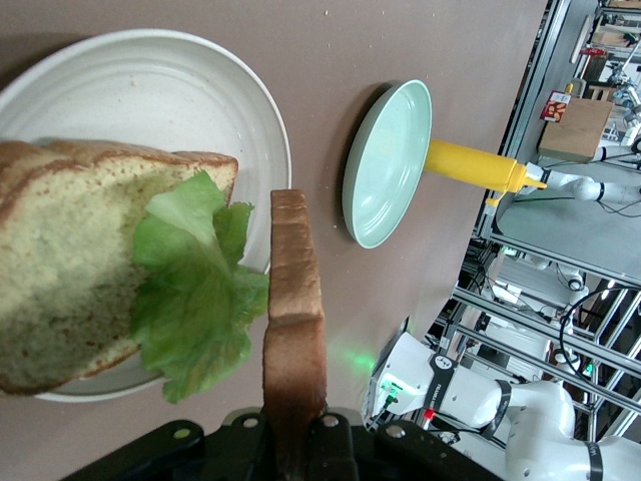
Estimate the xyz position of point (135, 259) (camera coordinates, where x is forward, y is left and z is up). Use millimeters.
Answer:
(186, 91, -7)

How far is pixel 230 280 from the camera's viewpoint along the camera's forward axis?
198 millimetres

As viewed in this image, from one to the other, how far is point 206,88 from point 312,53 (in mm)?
117

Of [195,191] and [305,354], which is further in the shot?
[195,191]

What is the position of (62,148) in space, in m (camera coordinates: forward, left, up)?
(0.152, 0.103, 0.038)

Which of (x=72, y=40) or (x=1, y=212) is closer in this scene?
(x=1, y=212)

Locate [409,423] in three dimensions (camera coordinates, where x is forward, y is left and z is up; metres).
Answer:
(0.114, -0.025, -0.053)

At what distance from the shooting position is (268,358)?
11.4cm

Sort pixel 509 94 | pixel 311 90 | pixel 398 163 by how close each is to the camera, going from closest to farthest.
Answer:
1. pixel 311 90
2. pixel 398 163
3. pixel 509 94

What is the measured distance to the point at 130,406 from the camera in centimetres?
26.6

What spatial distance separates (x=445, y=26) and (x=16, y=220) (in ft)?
1.753

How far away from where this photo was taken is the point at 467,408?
2.643ft

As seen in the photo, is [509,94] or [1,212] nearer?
[1,212]

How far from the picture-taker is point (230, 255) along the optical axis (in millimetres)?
220

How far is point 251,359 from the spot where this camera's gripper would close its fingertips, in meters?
0.234

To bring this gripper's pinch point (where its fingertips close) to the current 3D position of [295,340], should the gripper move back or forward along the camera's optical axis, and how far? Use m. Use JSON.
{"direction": "back", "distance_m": 0.049}

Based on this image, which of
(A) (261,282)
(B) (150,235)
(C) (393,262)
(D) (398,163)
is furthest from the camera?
(C) (393,262)

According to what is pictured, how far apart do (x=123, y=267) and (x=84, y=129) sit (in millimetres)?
64

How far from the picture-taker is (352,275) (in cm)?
53.8

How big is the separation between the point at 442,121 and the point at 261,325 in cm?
46.6

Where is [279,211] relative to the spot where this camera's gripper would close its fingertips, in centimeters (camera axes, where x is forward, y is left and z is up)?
(0.2, 0.8, 7.6)

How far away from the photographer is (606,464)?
699 millimetres

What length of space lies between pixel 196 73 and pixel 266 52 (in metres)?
0.072

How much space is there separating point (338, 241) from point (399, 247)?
254mm

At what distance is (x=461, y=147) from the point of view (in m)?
0.547

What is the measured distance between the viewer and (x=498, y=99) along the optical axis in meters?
0.989

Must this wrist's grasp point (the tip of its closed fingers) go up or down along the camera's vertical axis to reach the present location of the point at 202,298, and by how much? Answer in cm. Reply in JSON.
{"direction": "up", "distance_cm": 3.5}
